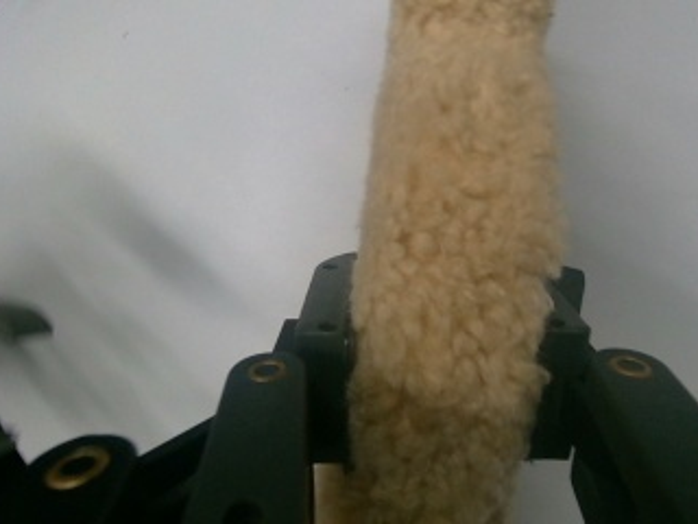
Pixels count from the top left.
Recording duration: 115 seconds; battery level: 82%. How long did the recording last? The recording lasted 115 seconds.
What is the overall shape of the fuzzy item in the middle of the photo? Long and narrow
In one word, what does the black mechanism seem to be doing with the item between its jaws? Gripping
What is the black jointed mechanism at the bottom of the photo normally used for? It is normally used for gripping and holding objects.
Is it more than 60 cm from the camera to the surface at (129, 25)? no
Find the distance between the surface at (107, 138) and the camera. I'd say 28.7 cm.
